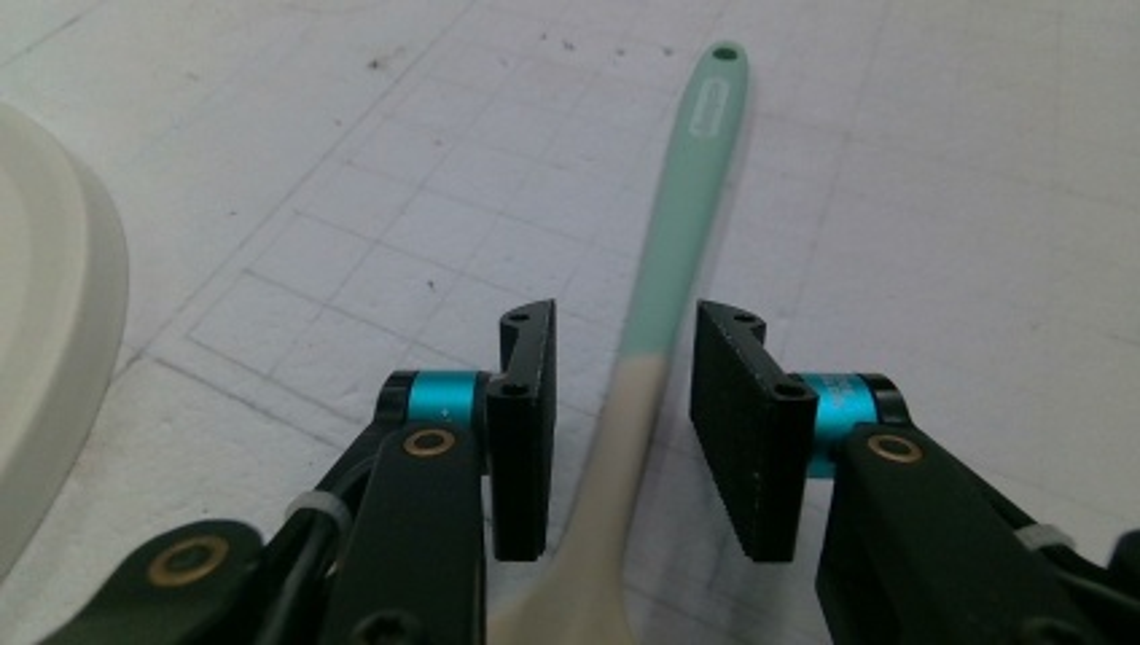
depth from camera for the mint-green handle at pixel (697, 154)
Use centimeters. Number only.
14.8
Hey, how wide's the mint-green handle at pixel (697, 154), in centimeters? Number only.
1.5
